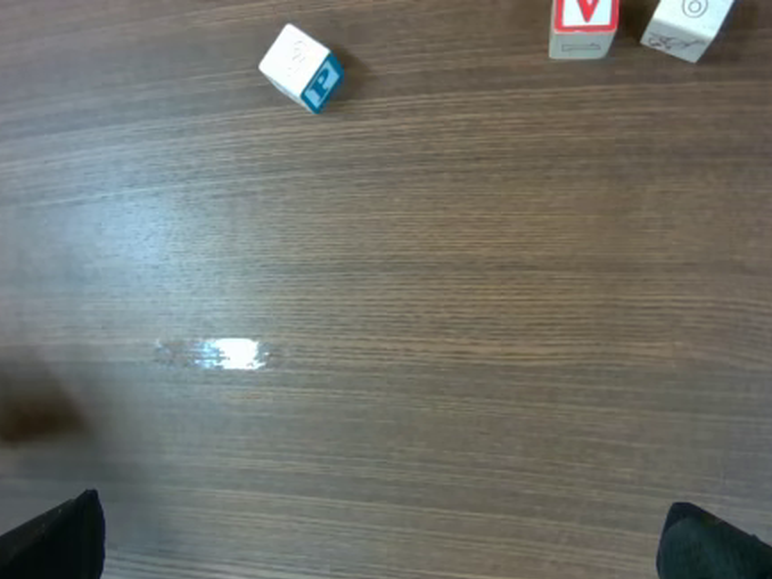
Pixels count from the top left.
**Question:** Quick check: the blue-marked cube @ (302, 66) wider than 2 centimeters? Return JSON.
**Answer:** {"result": true}

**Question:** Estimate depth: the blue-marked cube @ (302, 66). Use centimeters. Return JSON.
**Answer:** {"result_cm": 31.4}

